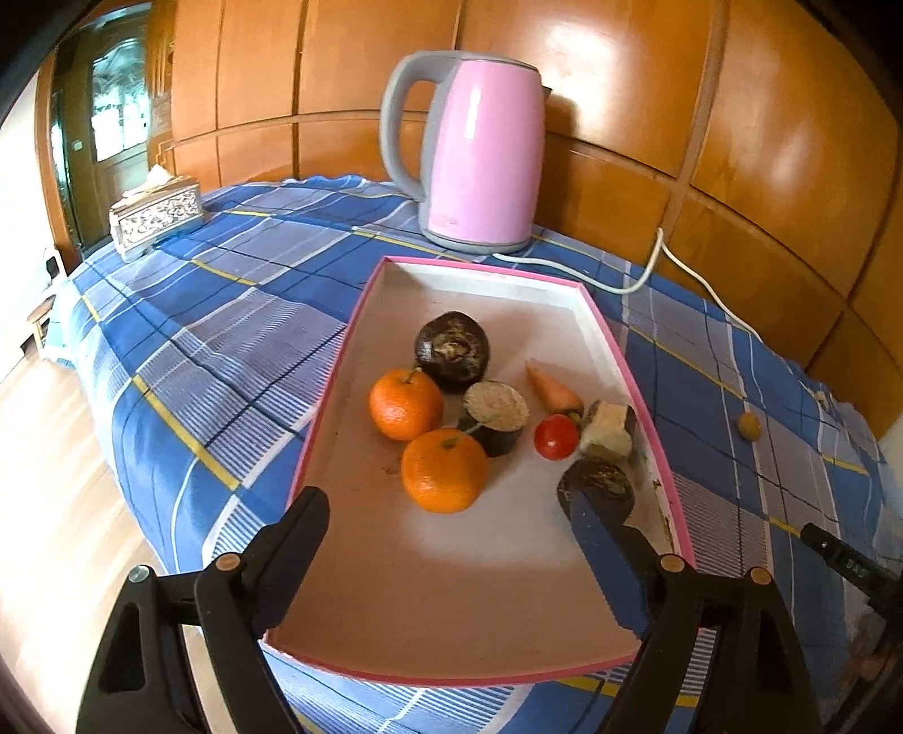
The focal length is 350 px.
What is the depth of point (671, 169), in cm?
34.8
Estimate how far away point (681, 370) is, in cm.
29.0
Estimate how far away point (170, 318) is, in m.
0.253
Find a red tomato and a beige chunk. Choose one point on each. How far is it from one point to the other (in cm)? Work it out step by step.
Red tomato: pixel (555, 436), depth ≈ 18.2 cm
Beige chunk: pixel (607, 431), depth ≈ 18.0 cm
Difference across the image ≈ 3.1 cm
Depth difference = 18.2 - 18.0 = 0.2 cm
Total distance = sqrt(difference across the image^2 + depth difference^2) = sqrt(3.1^2 + 0.2^2) = 3.1 cm
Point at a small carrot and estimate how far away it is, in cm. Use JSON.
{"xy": [552, 389], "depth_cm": 21.5}
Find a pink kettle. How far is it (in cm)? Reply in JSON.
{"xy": [481, 151], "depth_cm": 29.9}
